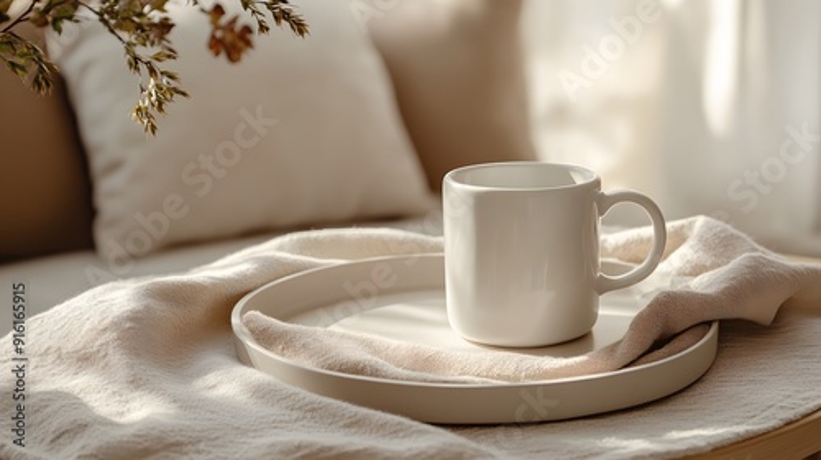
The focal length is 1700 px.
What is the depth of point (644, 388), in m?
0.829
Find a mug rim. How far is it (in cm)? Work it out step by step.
Position in the image: (498, 165)
Edges: (445, 176), (598, 176)
Size in the image = 598 - 445 = 153 px
True size ~ 8.3 cm
Depth = focal length * true size / size in the image = 1700 * 8.3 / 153 = 92.2 cm
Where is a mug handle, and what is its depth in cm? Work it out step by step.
Position in the image: (657, 239)
Edges: (629, 285), (637, 193)
Size in the image = sqrt((637 - 629)**2 + (285 - 193)**2) = 92 px
True size ~ 5.1 cm
Depth = focal length * true size / size in the image = 1700 * 5.1 / 92 = 94.2 cm
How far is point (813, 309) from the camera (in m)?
0.960
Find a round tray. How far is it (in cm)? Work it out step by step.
Position in the image: (426, 321)
Edges: (232, 314), (695, 380)
Size in the image = sqrt((695 - 232)**2 + (380 - 314)**2) = 468 px
True size ~ 25.3 cm
Depth = focal length * true size / size in the image = 1700 * 25.3 / 468 = 91.9 cm
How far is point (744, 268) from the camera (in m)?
0.923
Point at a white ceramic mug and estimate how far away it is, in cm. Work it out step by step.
Position in the image: (531, 252)
Edges: (445, 288), (651, 201)
Size in the image = sqrt((651 - 445)**2 + (288 - 201)**2) = 224 px
True size ~ 11.8 cm
Depth = focal length * true size / size in the image = 1700 * 11.8 / 224 = 89.6 cm
